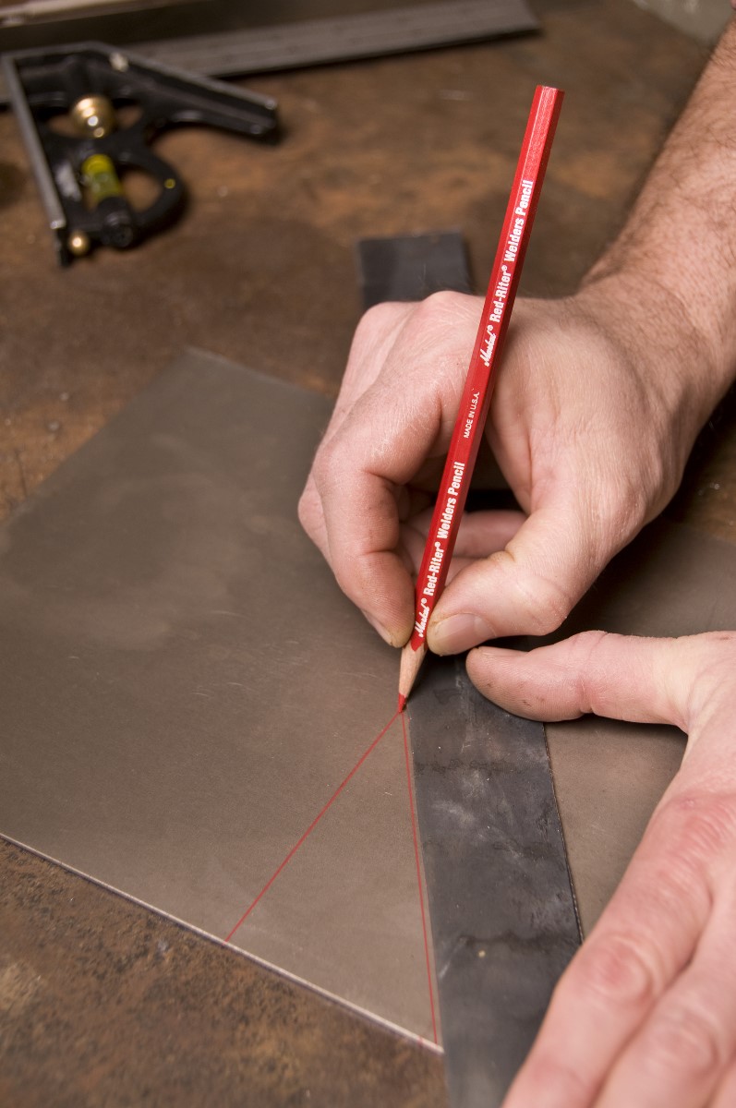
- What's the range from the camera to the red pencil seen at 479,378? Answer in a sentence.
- That's 38.3cm.
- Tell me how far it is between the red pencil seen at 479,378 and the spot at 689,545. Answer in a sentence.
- It's about 8.9cm.
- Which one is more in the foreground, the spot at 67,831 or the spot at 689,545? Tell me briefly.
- Going with the spot at 67,831.
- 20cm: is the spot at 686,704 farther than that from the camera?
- Yes
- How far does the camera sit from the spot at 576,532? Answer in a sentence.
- It's roughly 38.6cm from the lens.
